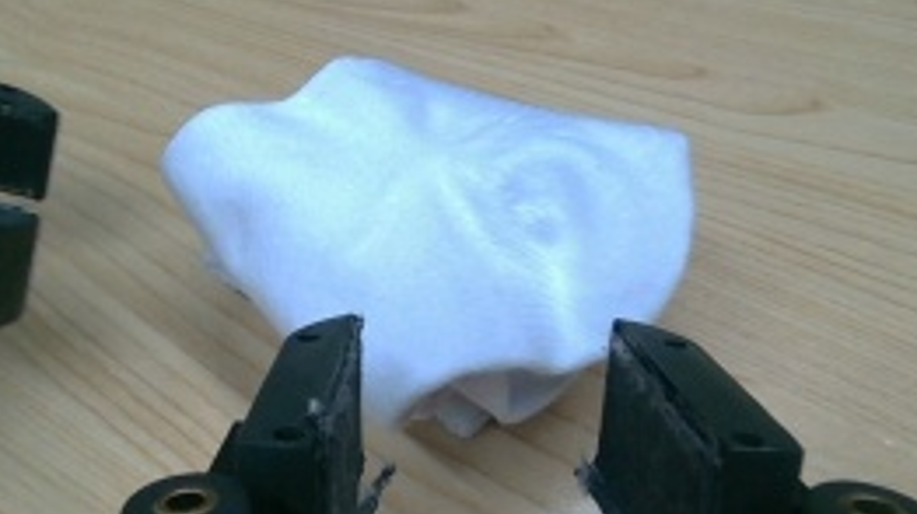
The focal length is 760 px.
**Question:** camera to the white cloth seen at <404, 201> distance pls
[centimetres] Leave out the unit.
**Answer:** 14.1

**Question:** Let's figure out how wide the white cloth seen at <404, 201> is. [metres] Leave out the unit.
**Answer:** 0.101

